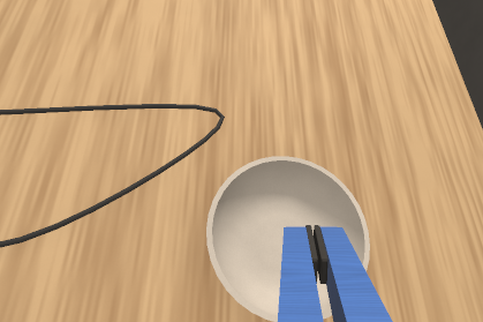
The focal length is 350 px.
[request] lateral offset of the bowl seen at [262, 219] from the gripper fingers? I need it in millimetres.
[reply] Left: 18mm
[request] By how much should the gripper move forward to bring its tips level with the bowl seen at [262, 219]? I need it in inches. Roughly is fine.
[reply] 4in
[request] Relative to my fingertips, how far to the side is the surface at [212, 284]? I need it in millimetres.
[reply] Left: 45mm
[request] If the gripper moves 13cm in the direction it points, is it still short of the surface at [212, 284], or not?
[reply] No
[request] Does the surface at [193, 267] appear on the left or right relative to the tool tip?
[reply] Left
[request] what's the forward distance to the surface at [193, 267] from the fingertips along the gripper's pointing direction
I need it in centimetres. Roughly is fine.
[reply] 9cm
